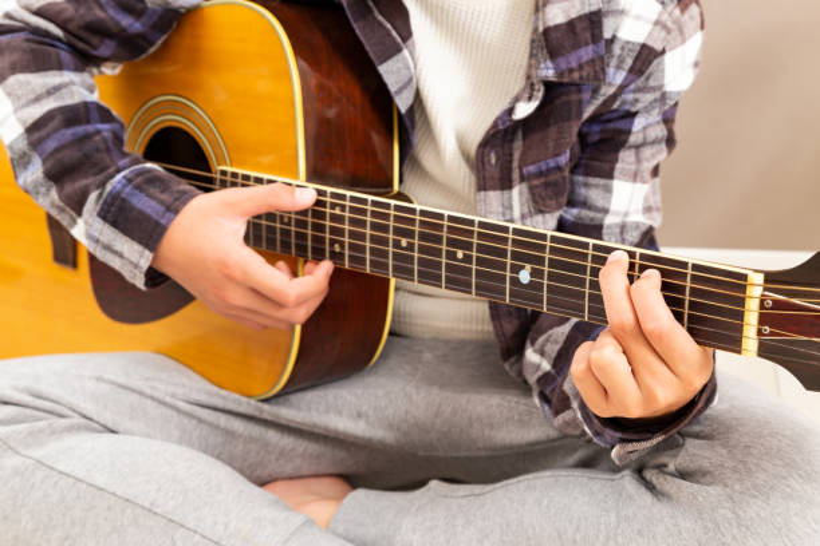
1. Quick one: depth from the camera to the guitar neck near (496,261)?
29.8 in from the camera.
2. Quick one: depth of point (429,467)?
37.6 in from the camera.
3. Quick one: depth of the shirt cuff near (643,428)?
30.6 in from the camera.
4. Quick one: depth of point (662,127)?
35.7 in from the camera.
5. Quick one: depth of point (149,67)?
38.3 in from the camera.
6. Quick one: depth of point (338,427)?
36.8 in from the camera.
